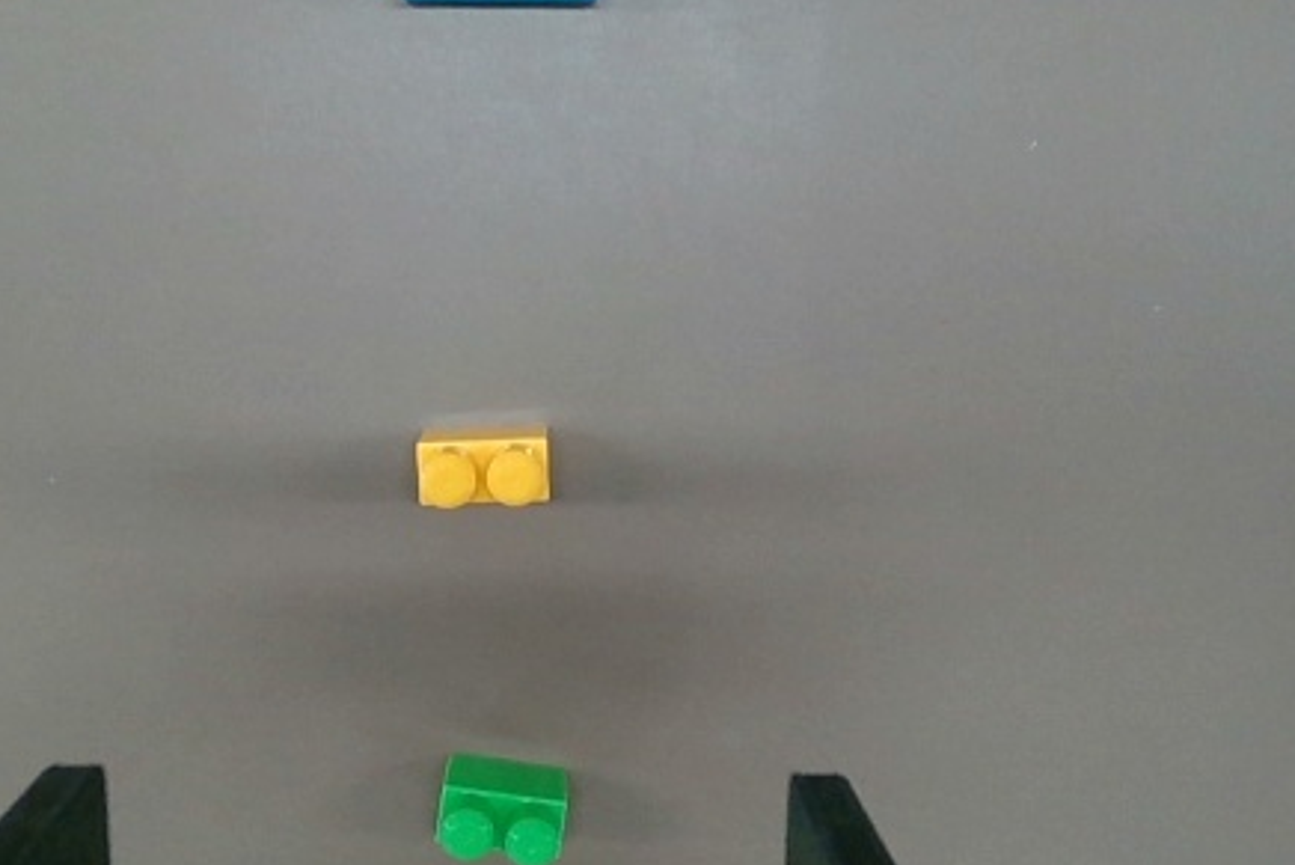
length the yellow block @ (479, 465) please I make the yellow block @ (479, 465) about 6 cm.
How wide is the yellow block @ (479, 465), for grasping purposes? 3 cm
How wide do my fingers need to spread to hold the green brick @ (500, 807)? It measures about 6 cm.
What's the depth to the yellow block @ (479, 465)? Its depth is about 54 cm.
